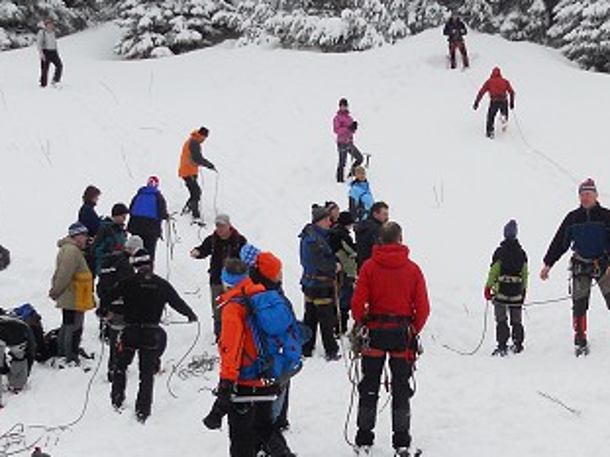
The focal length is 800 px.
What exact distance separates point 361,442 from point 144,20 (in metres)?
21.4

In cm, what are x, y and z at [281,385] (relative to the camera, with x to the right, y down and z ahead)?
(-20, 137, 699)

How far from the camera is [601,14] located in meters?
21.1

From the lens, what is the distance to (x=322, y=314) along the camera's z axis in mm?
10569

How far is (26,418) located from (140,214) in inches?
147

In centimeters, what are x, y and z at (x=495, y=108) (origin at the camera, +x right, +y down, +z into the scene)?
(425, -264, 1782)

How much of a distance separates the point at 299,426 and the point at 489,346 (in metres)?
3.45

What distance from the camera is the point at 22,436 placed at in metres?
9.26

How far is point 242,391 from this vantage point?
6.77m

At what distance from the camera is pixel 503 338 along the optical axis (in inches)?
402

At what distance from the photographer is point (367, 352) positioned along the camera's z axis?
24.4 ft

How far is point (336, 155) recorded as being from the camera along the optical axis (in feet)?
58.3

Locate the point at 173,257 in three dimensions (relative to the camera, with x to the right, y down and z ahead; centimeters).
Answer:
(-216, 54, 1408)

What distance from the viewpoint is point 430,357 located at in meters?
10.4

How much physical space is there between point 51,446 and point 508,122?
43.7 ft

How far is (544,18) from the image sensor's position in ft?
77.9
